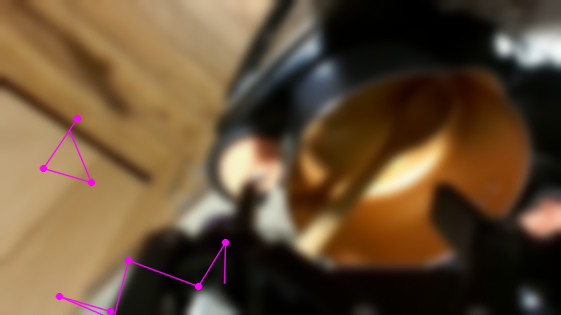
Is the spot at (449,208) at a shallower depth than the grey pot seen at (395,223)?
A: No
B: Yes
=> B: Yes
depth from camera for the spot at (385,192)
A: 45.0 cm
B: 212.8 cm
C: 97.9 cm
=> A: 45.0 cm
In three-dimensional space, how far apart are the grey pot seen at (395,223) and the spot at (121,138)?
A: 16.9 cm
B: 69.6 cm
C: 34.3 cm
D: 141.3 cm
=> D: 141.3 cm
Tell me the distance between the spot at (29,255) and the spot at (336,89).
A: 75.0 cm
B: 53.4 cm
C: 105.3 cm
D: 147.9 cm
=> C: 105.3 cm
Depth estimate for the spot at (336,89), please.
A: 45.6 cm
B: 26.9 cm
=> B: 26.9 cm
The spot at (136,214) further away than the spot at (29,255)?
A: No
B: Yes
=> B: Yes
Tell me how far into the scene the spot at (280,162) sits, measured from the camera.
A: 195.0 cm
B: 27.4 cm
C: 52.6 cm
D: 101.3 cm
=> B: 27.4 cm
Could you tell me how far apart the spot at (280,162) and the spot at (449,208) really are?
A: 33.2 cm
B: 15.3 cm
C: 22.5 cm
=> B: 15.3 cm
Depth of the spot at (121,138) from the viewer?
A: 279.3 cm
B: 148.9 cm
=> B: 148.9 cm
